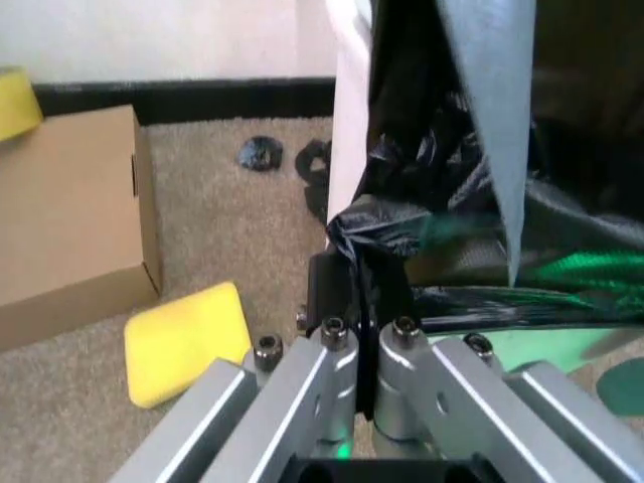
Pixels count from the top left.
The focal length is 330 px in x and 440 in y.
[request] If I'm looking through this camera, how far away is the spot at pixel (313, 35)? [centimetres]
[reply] I'd estimate 42.7 centimetres.
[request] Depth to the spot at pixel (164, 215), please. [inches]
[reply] About 15.7 inches from the camera.
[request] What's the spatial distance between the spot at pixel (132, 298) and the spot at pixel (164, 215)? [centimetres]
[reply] I'd say 9.7 centimetres.
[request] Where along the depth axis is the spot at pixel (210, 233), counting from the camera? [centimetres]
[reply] Looks like 39.5 centimetres.
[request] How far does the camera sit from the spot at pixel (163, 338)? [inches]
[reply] Its depth is about 11.9 inches.
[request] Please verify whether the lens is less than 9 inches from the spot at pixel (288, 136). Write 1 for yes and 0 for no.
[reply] 0
